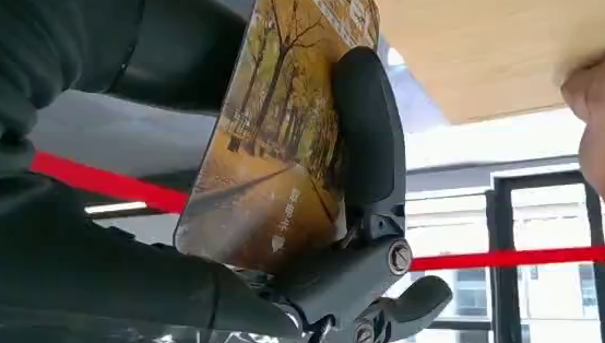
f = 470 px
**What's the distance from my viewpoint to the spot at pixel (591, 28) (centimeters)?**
The spot at pixel (591, 28) has a depth from the camera of 40.5 cm.

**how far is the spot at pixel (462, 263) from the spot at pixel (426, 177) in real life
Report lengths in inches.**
The distance from the spot at pixel (426, 177) to the spot at pixel (462, 263) is 83.1 in.

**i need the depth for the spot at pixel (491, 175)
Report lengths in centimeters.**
Looking through the camera, the spot at pixel (491, 175) is about 336.1 cm away.

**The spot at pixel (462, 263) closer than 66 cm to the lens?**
no

